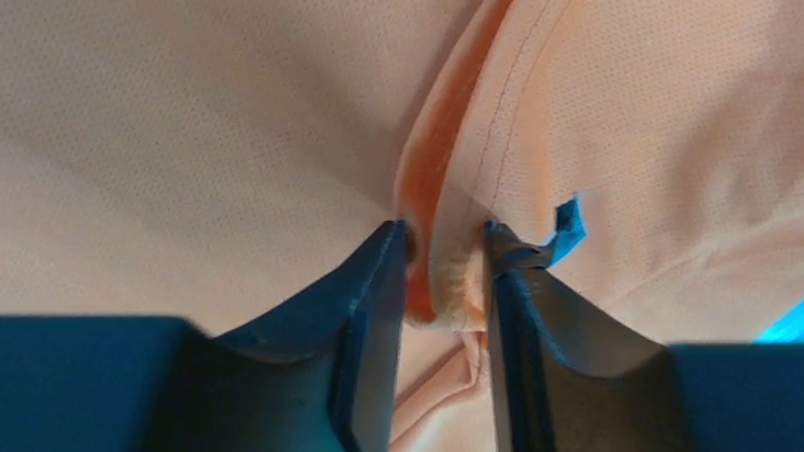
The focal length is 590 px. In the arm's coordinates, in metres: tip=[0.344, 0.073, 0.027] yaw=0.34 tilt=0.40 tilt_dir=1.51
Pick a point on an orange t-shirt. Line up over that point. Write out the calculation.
Orange t-shirt: at (449, 262)
Spot straight below the gripper: (441, 236)
Gap right in the picture ≈ 0.001 m
Gap up in the picture ≈ -0.008 m
Picture right, in the arm's axes = (cos(yaw), sin(yaw)) = (cos(0.34), sin(0.34)) = (0.943, 0.333)
Picture up, in the arm's axes = (-sin(yaw), cos(yaw)) = (-0.333, 0.943)
Move = gap right × picture right + gap up × picture up = 0.001 × (0.943, 0.333) + (-0.008) × (-0.333, 0.943) = (0.004, -0.007) m
Target = tip + move = (0.344, 0.073) + (0.004, -0.007) = (0.348, 0.066) m
Distance to move = √(0.004² + (-0.007)²) = 0.008 m
Lined up already (within 0.02 m)? 0.008 < 0.02, so yes
